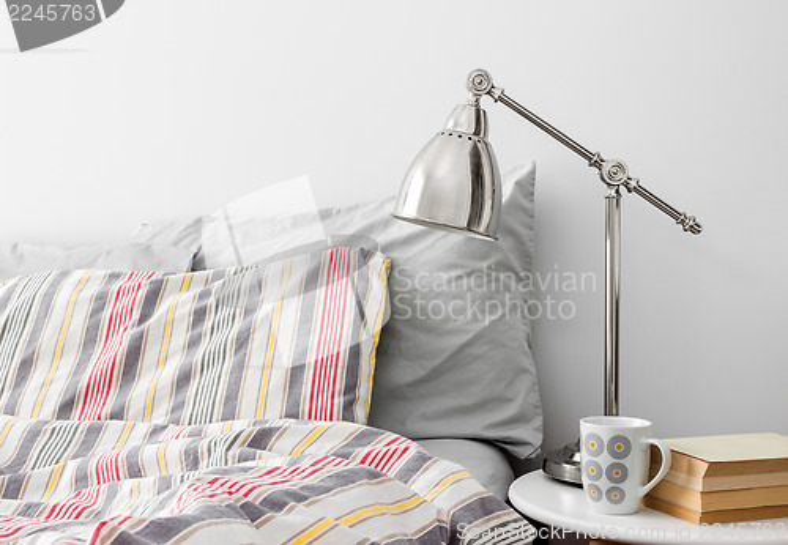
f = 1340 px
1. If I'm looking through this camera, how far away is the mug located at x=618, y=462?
Somewhere near 1.32 meters.
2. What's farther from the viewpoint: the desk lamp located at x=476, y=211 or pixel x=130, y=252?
Pixel x=130, y=252 is deeper.
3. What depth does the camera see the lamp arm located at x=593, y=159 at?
The lamp arm located at x=593, y=159 sits about 1.46 meters away.
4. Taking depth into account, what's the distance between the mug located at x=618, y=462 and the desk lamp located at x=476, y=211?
My estimate is 0.30 meters.
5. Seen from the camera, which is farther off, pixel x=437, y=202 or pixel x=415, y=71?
It would be pixel x=415, y=71.
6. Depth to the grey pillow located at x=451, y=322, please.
It's 1.60 meters away.
